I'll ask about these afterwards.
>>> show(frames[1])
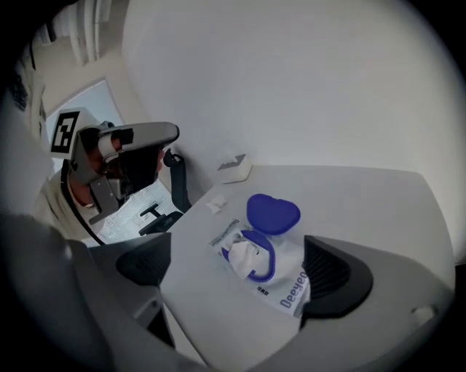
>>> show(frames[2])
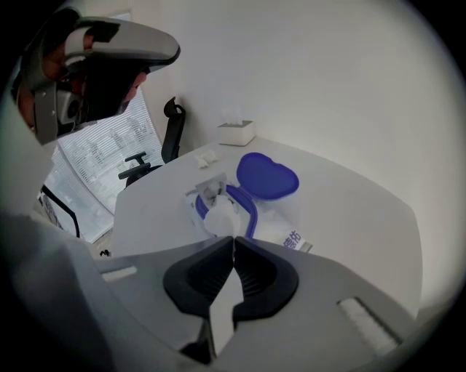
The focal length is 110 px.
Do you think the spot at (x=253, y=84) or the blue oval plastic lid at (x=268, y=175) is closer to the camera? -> The blue oval plastic lid at (x=268, y=175)
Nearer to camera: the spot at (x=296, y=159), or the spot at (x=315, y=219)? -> The spot at (x=315, y=219)
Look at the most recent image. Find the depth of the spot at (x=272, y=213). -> 146 mm
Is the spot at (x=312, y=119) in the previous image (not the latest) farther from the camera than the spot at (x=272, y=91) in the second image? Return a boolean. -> False
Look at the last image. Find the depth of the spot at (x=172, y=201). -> 219 mm
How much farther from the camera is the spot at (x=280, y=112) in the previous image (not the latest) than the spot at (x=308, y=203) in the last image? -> 109 mm
